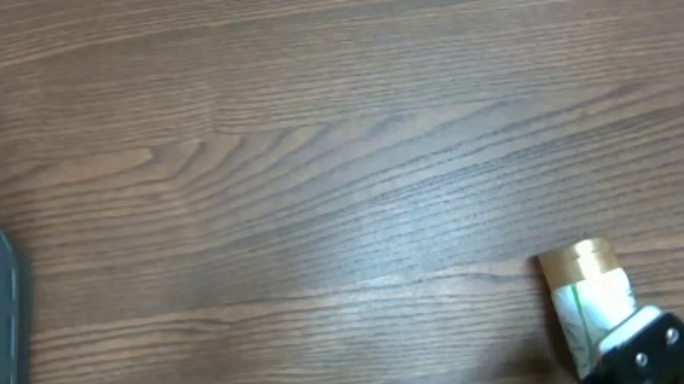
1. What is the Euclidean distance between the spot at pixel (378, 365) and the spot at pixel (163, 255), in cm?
17.1 centimetres
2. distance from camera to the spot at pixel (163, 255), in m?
0.399 metres
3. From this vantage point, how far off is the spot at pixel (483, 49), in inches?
17.2 inches
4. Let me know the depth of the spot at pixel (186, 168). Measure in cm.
41.3 centimetres
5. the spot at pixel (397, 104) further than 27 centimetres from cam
yes
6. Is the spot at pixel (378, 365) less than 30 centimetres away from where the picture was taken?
no
